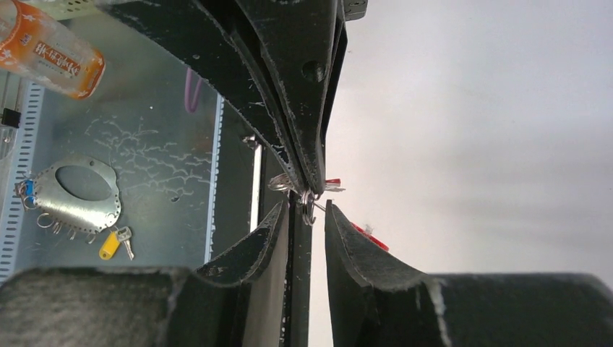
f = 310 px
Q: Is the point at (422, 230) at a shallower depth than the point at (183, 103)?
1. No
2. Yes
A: 2
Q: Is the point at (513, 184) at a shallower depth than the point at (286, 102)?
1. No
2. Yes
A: 1
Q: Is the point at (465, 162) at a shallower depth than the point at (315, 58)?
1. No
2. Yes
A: 1
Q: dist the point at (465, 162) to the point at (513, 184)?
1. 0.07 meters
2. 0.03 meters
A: 1
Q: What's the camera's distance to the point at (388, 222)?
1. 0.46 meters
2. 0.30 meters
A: 1
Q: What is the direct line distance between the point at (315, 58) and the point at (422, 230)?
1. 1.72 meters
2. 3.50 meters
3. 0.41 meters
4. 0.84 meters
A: 3
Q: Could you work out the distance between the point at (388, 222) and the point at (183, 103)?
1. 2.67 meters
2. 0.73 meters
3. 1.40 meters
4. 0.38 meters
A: 4
